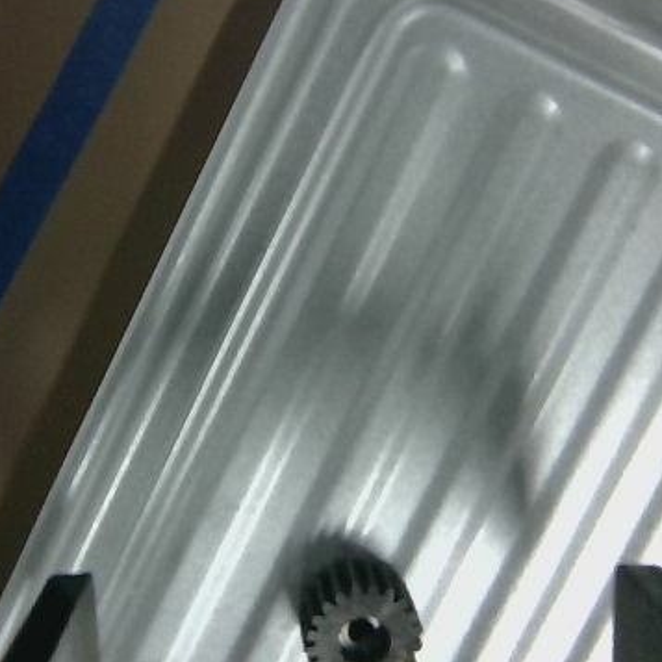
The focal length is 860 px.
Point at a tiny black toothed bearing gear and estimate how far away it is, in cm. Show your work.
Location: (362, 631)
Opposite edges: (305, 643), (412, 607)
Size in pixels = sqrt((412 - 305)^2 + (643 - 607)^2) = 113 px
Real size: about 2.0 cm
Depth = focal length * real size / size in pixels = 860 * 2.0 / 113 = 15.2 cm
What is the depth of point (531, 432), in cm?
16.3
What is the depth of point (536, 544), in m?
0.165
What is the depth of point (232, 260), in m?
0.158
